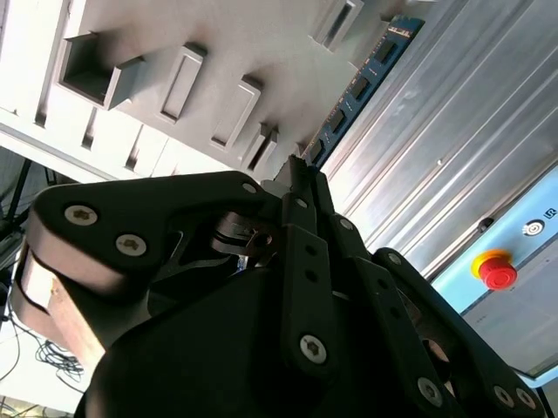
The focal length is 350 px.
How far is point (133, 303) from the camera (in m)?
0.076
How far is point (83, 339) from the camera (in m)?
0.071
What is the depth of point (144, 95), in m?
0.270
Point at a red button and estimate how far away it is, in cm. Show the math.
Pixel: (499, 274)
Edges: (484, 261), (510, 286)
Size in the image = √((510 - 484)² + (286 - 261)²) = 36 px
Actual size ≈ 3.0 cm
Distance from the camera = focal length · actual size / size in the image = 350 · 3.0 / 36 = 29.2 cm
